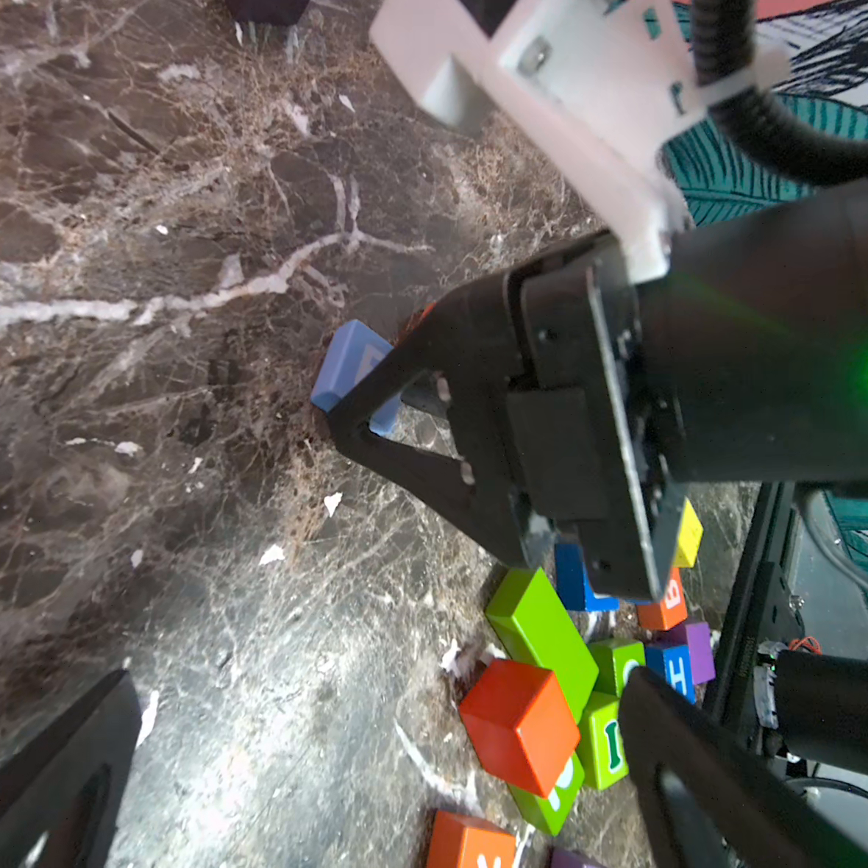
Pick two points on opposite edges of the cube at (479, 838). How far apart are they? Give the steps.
Actual size ≈ 3.1 cm
Edge pixels: (431, 838), (514, 838)
Size in the image = 514 - 431 = 83 px
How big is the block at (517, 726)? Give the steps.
Actual size ≈ 4.3 cm
Edge pixels: (492, 774), (548, 670)
Size in the image = sqrt((548 - 492)^2 + (774 - 670)^2) = 118 px
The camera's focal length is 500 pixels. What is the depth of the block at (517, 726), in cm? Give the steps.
Depth = focal length * actual size / size in the image = 500 * 4.3 / 118 = 18.2 cm
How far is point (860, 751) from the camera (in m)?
0.292
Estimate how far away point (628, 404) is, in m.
0.095
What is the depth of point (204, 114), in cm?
17.5
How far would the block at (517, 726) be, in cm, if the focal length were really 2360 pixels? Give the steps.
Depth = focal length * actual size / size in the image = 2360 * 4.3 / 118 = 86.0 cm
